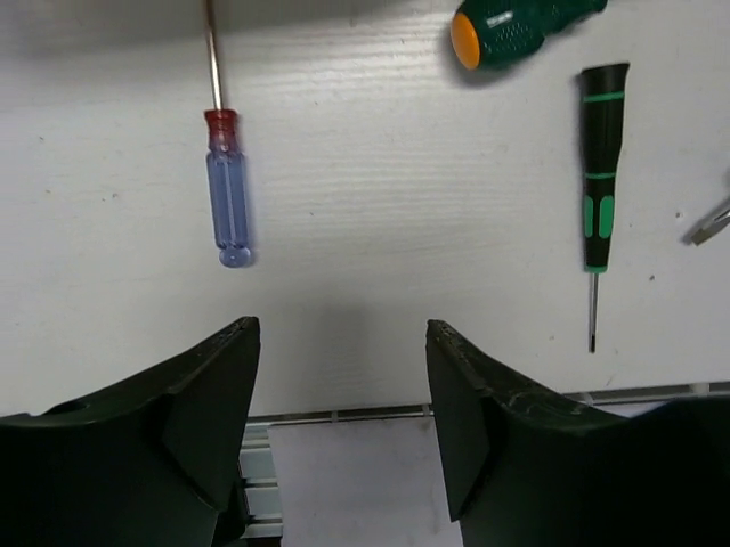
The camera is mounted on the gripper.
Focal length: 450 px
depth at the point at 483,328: 245 mm.
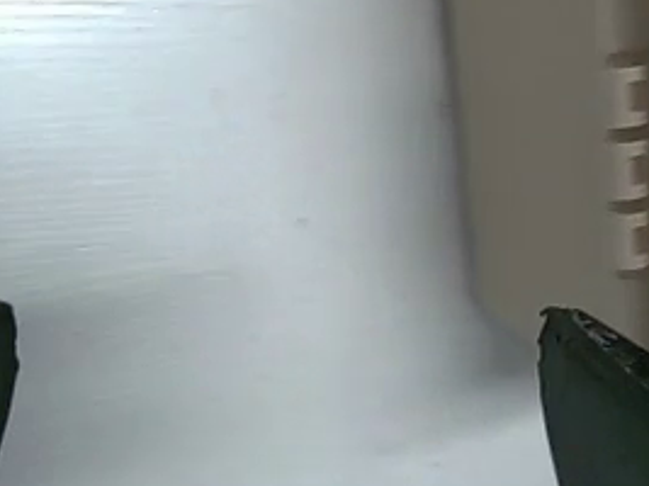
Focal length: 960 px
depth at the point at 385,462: 376 mm.
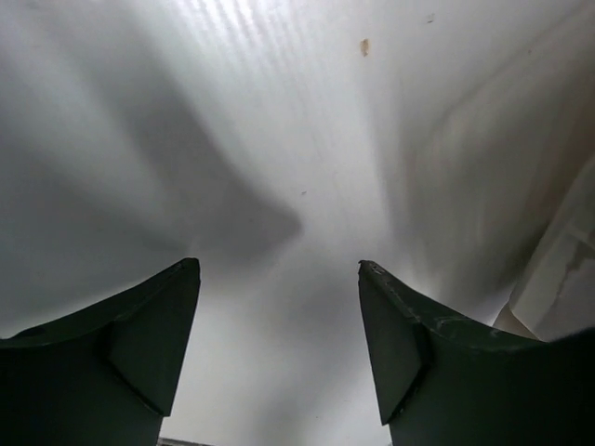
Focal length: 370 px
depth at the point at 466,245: 284 mm.
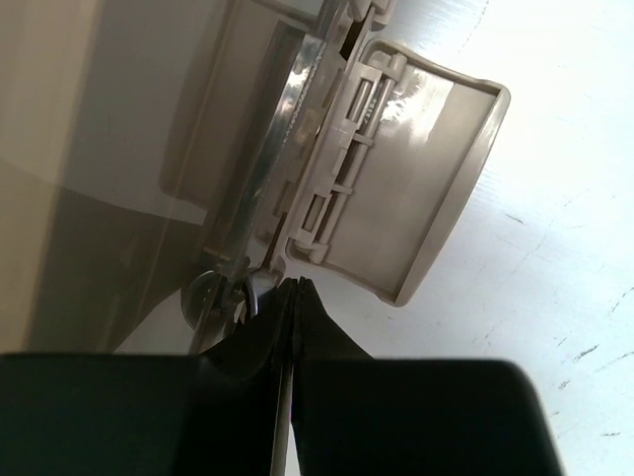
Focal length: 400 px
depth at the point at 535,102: 222 mm.
